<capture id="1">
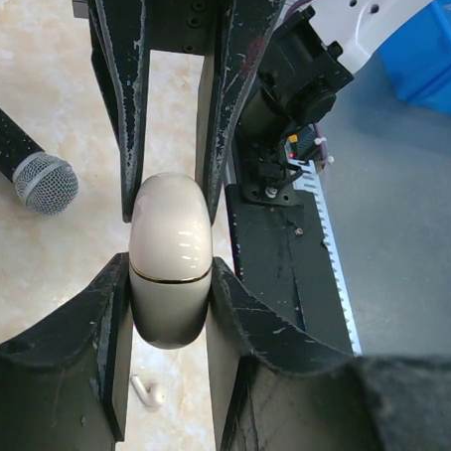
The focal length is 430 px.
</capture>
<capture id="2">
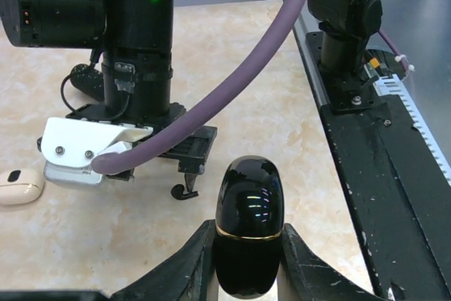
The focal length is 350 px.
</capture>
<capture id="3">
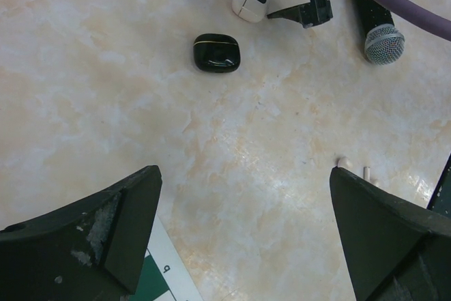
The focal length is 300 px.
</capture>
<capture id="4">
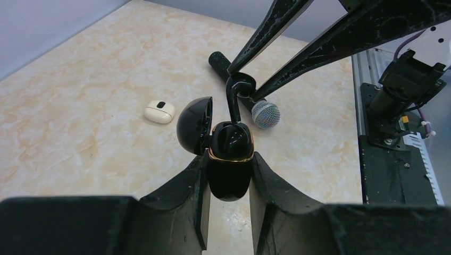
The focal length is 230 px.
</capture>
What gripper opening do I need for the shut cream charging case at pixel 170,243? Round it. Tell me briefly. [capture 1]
Around 2 cm across.

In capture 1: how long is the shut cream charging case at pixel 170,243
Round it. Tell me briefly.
Roughly 5 cm.

